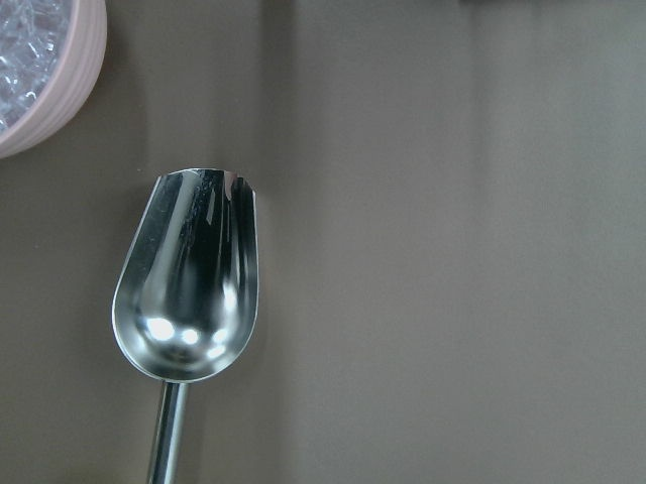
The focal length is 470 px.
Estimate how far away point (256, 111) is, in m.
0.344
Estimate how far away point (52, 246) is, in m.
0.358
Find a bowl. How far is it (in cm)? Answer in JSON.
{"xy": [86, 61], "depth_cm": 27.6}
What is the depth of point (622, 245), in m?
0.339
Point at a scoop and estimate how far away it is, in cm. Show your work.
Pixel: (187, 282)
Opposite edges: (112, 326), (253, 326)
Size in pixels = 253 − 112 = 141 px
True size ≈ 9.6 cm
Distance = focal length × true size ÷ size in pixels = 470 × 9.6 ÷ 141 = 32.0 cm
